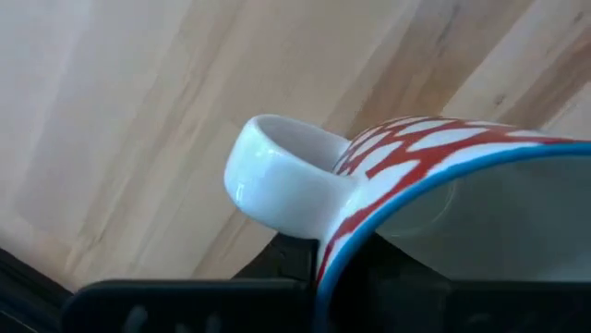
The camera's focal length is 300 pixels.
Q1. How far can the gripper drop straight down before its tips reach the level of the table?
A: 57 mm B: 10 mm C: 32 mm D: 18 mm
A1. A

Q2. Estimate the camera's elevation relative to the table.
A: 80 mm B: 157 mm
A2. B

